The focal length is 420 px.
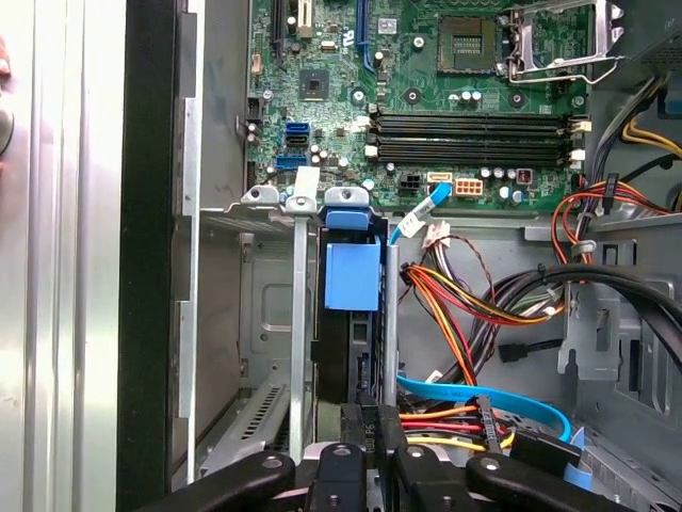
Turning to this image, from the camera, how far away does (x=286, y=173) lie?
304mm

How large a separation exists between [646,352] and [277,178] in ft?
0.957

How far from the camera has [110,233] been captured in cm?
33.1

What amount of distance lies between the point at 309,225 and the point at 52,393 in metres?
0.297

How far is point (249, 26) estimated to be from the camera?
0.308 metres

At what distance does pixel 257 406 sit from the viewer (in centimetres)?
26.2

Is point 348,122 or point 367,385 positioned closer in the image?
point 367,385

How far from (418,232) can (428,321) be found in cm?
6.8

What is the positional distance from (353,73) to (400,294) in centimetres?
16.6

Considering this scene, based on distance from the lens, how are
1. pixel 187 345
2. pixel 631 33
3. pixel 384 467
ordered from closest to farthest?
pixel 384 467 → pixel 187 345 → pixel 631 33

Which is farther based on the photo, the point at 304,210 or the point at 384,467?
the point at 304,210

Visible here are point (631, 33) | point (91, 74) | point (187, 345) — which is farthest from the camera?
point (91, 74)

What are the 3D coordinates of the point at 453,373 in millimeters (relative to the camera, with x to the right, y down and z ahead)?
(66, 66, 248)

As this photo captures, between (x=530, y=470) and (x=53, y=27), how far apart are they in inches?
16.80

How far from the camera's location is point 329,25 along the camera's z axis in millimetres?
305

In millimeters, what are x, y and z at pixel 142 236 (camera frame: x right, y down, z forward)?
(-72, -9, 152)

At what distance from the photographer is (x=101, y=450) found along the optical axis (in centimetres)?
33.4

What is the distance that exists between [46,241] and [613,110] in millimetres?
447

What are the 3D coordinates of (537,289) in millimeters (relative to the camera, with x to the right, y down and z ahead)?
(134, 19, 286)

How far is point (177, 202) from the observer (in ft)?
0.511

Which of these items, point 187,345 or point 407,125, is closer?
point 187,345

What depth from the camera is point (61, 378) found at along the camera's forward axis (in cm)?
33.4

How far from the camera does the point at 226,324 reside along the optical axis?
0.915ft
